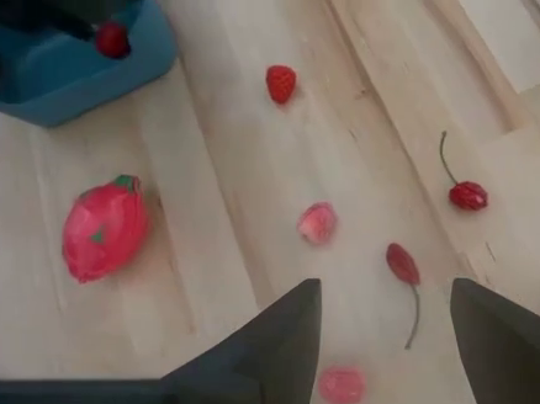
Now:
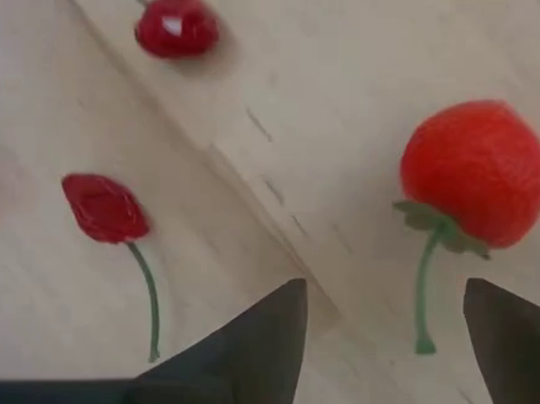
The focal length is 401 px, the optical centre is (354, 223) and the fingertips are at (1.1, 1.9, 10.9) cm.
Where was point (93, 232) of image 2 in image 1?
[397, 274]
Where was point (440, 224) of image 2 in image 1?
out of view
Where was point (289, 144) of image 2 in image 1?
[503, 266]
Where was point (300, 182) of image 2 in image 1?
[504, 283]
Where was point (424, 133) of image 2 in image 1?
out of view
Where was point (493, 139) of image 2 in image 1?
out of view
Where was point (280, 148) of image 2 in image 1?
[498, 266]
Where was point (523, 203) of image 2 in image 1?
out of view
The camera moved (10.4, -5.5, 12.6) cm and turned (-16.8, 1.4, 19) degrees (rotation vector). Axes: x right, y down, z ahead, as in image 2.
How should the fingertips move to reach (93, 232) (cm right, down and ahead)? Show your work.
Same point in image 1: (397, 274)
Lens distortion: small
With the camera's turn undone = (397, 274) rotated by (16.8, -1.4, -19) degrees = (382, 142)
Parallax in x = 382 − 93 = 289 px
Pixels from centre = 382 − 354 = 28 px
Depth = (focal length × move right − pixels from centre × move ahead) ÷ parallax = (401 × 10.4 − 28 × 12.6) ÷ 289 = (4170.4 − 352.8) ÷ 289 = 3817.6 ÷ 289 = 13.2 cm
Right of the camera = (x − centre x) × depth ÷ focal length = (93 − 354) × 13.2 ÷ 401 = -8.6 cm
Down from the camera = (y − centre y) × depth ÷ focal length = (232 − 223) × 13.2 ÷ 401 = 0.3 cm
From the fingertips = (right, down, depth) − fingertips = (-8.6, 0.3, 13.2) − (1.1, 1.9, 10.9) = (-9.7, -1.6, 2.3) cm
If I closed now, would that point be between the fingertips? no
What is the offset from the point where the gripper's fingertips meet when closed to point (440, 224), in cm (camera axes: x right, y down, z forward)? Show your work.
Same point in image 1: out of view, so can't triangulate
Estimated depth ≈ 9.8 cm
Right of the camera = (x − centre x) × depth ÷ focal length = (440 − 354) × 9.8 ÷ 401 = 2.1 cm
Down from the camera = (y − centre y) × depth ÷ focal length = (224 − 223) × 9.8 ÷ 401 = 0.0 cm
From the fingertips = (right, down, depth) − fingertips = (2.1, 0.0, 9.8) − (1.1, 1.9, 10.9) = (1.0, -1.9, -1.1) cm
If I closed now, would that point be between the fingertips? no
